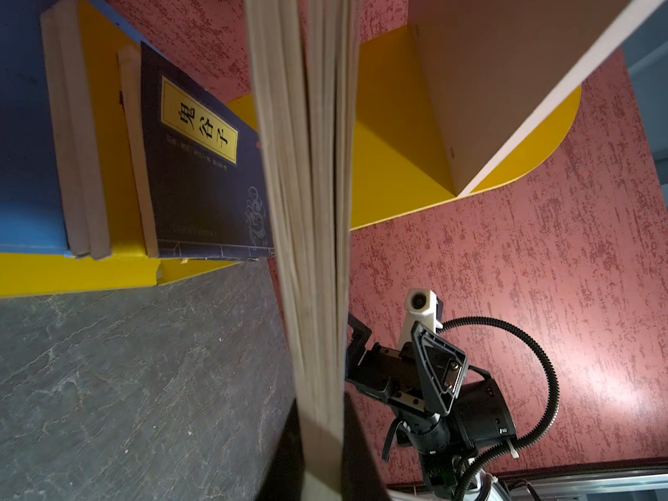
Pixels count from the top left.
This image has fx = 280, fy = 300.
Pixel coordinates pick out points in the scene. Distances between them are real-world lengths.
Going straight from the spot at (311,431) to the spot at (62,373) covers 32 centimeters.
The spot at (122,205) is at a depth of 16 centimeters.
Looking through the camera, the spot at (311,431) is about 7 centimeters away.
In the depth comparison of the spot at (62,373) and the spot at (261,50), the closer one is the spot at (261,50).
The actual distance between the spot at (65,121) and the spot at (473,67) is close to 25 centimeters.
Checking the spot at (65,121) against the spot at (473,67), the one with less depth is the spot at (65,121).
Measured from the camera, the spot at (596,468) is 71 centimeters away.
